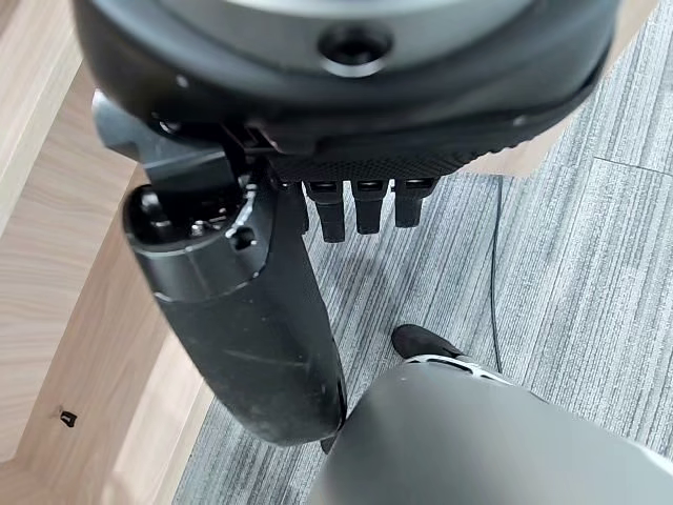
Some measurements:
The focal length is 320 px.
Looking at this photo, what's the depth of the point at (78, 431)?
Maybe 0.521 m.
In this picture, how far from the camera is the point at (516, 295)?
Estimated at 0.511 m.
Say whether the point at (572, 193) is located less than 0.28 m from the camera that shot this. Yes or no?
no
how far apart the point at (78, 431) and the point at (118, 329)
approx 0.179 m
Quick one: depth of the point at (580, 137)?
Maybe 0.527 m.
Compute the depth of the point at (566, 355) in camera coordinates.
It's roughly 0.488 m from the lens.
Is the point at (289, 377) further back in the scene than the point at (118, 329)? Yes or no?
no
